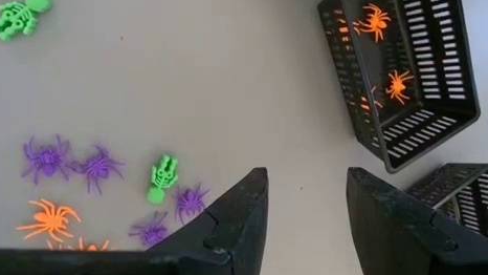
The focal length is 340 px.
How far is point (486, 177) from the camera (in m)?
0.346
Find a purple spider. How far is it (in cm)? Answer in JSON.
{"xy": [46, 161], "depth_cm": 22.4}
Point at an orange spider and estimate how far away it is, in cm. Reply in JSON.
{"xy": [50, 218], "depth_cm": 22.9}
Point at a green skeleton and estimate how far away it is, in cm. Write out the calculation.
Position in the image: (16, 20)
Edges: (13, 1), (29, 34)
Span in pixels = √((29 - 13)² + (34 - 1)²) = 37 px
Physical span ≈ 2.2 cm
Depth = focal length × physical span / span in pixels = 340 × 2.2 / 37 = 20.2 cm
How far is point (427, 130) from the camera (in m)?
0.306
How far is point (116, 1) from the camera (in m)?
0.228
